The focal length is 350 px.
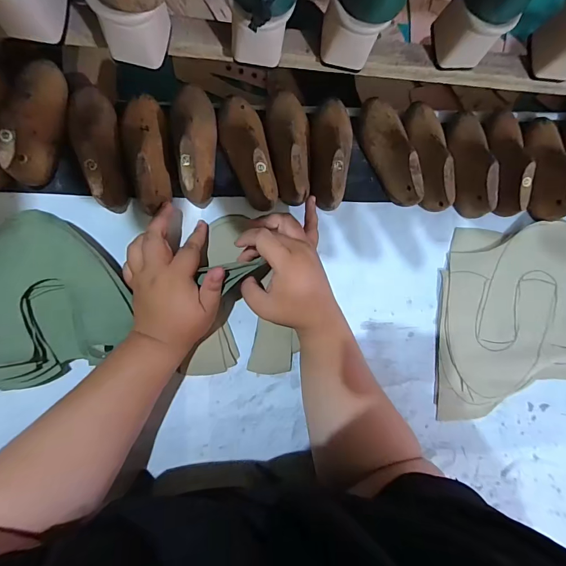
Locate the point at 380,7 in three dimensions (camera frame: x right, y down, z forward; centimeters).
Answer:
(7.5, -21.2, 26.4)

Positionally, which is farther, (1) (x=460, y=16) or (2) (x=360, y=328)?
(2) (x=360, y=328)

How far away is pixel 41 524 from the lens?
11.91 inches

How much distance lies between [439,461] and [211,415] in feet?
1.035

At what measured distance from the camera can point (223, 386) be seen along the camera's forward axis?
44.5 cm

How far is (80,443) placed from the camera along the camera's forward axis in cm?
31.6

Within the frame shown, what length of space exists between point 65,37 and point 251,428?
45.1cm

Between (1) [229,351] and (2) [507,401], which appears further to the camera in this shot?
(2) [507,401]

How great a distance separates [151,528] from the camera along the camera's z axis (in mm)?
279

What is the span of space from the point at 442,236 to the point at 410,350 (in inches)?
6.32

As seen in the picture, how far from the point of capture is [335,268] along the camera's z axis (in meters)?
0.453

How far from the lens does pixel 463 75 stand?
0.361 meters

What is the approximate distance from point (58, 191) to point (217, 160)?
18.7cm

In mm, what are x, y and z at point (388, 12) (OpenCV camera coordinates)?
(83, -212, 270)

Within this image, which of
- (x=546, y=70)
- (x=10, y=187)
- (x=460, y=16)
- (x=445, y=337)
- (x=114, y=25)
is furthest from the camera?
(x=445, y=337)

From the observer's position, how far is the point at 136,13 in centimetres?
25.4

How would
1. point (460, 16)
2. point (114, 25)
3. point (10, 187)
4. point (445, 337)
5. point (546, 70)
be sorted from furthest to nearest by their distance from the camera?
point (445, 337), point (10, 187), point (546, 70), point (460, 16), point (114, 25)

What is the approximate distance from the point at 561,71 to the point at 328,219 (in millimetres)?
281

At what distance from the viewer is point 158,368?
0.373 meters

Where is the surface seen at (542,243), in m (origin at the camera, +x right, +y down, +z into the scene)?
(0.357, -0.054, 0.472)

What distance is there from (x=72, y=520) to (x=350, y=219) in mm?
427

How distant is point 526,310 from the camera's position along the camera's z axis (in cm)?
47.3

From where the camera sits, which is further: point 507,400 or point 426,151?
point 507,400
